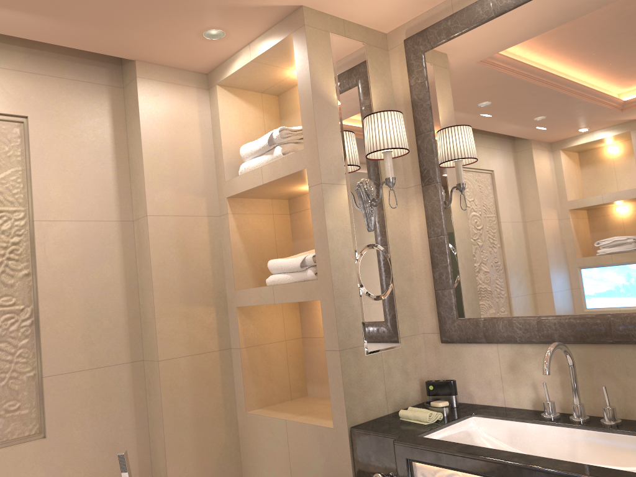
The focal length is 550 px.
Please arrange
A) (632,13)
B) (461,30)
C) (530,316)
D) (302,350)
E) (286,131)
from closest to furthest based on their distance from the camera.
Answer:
(632,13), (530,316), (461,30), (286,131), (302,350)

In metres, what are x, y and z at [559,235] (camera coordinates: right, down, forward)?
(0.84, -0.01, 1.91)

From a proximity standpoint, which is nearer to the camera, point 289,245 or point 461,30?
point 461,30

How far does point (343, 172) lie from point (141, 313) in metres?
1.13

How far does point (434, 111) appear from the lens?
2.30 m

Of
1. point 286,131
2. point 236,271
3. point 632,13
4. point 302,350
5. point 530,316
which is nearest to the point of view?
point 632,13

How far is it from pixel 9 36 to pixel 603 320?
8.34ft

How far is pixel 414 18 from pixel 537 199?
38.9 inches

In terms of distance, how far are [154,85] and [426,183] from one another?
1.33m

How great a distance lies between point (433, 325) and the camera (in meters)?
2.34

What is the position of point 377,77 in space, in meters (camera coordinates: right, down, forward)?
(0.26, -0.71, 2.43)

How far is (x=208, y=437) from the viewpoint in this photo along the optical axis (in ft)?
8.17

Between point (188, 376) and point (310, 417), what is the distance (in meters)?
0.58

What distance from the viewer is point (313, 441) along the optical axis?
2.18 metres

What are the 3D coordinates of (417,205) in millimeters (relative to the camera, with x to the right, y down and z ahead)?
(434, -142, 2398)

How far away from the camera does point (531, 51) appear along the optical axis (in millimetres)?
1977

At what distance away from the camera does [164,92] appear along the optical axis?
259 cm

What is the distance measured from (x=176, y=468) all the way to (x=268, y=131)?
1663mm

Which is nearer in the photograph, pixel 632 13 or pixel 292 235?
pixel 632 13

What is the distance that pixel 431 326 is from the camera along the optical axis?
2.35 m

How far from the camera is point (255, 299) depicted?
8.11ft

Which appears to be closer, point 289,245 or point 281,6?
point 281,6

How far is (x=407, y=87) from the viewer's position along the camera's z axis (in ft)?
7.96
